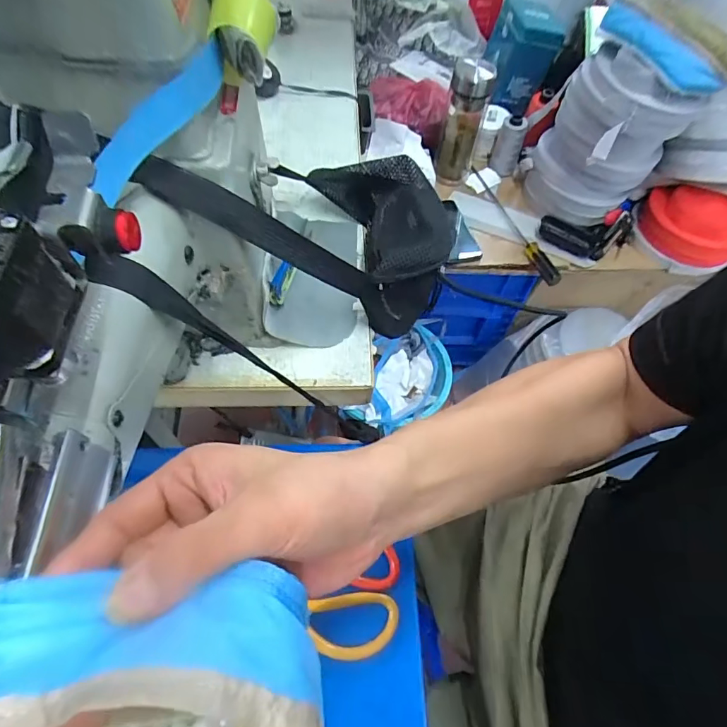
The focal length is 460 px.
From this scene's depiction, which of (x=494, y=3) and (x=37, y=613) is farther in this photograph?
(x=494, y=3)

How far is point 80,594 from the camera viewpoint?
17.2 cm

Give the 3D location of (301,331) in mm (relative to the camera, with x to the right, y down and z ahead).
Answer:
(-60, -31, 446)

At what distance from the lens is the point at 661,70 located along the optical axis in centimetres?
67.7

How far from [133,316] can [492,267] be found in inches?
28.11

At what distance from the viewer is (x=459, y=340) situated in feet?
3.778

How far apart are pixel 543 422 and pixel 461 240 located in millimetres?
668

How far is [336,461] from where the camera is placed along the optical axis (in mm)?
226

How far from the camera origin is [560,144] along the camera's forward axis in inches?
34.32

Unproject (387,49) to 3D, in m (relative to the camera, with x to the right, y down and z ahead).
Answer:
(0.060, -0.760, 1.130)

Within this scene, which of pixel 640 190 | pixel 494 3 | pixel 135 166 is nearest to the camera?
pixel 135 166

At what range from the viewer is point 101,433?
235mm

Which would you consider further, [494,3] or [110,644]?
[494,3]

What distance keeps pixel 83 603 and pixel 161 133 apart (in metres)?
0.260

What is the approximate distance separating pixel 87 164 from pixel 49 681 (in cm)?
19.0

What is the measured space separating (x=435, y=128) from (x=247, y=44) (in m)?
0.797

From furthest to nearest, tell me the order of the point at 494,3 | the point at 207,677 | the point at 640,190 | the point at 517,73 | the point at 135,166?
1. the point at 494,3
2. the point at 517,73
3. the point at 640,190
4. the point at 135,166
5. the point at 207,677

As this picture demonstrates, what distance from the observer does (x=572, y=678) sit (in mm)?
372

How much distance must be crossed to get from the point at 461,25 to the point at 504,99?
197mm

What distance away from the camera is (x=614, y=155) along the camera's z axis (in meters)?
0.765

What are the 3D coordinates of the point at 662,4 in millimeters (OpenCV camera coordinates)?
(510, -611, 792)

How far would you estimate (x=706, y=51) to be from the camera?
727 millimetres

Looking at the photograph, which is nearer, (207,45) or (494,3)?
(207,45)
